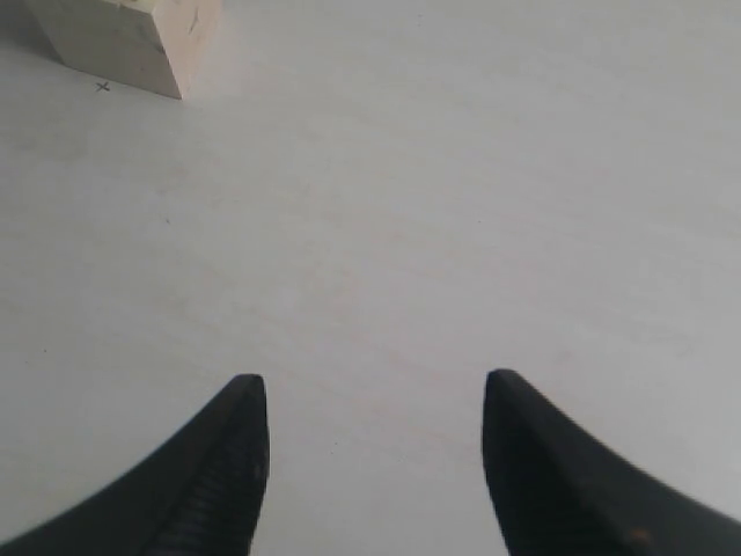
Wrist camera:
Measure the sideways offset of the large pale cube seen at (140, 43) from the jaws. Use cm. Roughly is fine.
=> Taken left-right from the claw, the large pale cube seen at (140, 43) is located 13 centimeters to the left.
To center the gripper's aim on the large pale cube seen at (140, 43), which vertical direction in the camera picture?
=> For the jaws to point directly at the large pale cube seen at (140, 43), the camera frame direction is up.
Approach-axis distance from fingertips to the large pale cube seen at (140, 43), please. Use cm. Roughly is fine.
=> The approach-axis offset between the TCP and the large pale cube seen at (140, 43) is 25 centimeters.
